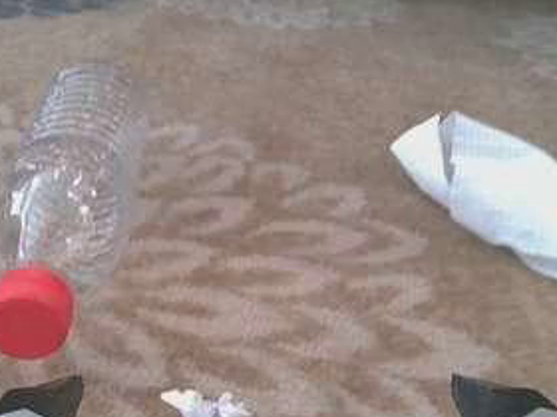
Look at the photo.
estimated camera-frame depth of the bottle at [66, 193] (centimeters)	32
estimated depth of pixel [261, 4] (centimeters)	89
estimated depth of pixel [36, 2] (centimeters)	80
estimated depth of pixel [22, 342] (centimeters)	28
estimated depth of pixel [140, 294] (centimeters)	35
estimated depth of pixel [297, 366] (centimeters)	32
